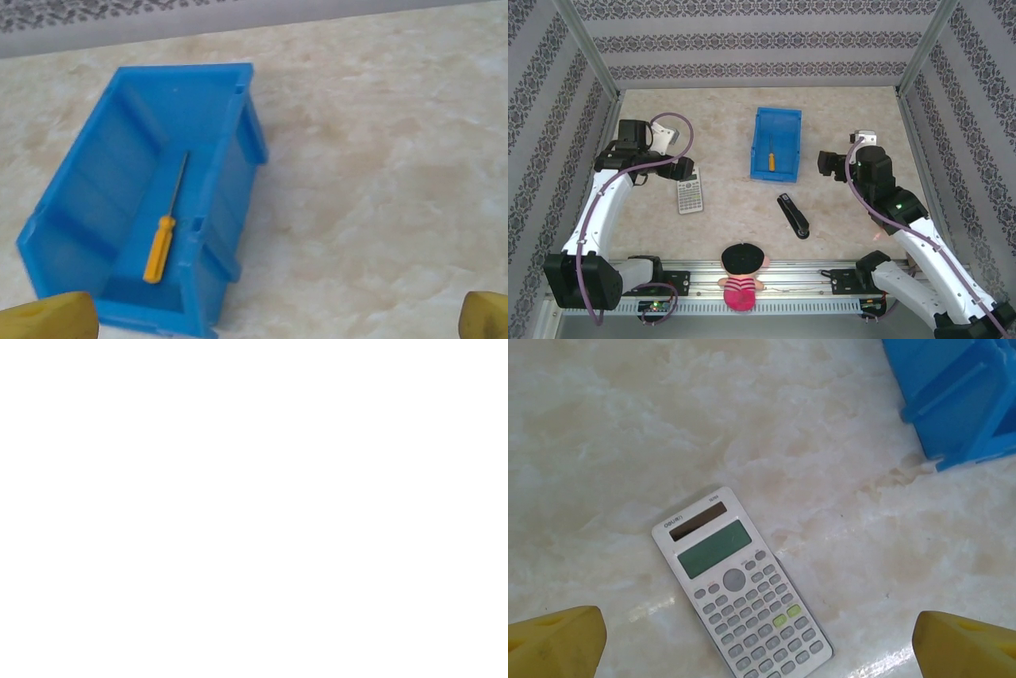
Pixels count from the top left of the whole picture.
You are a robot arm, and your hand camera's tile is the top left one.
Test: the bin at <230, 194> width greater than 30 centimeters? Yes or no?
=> No.
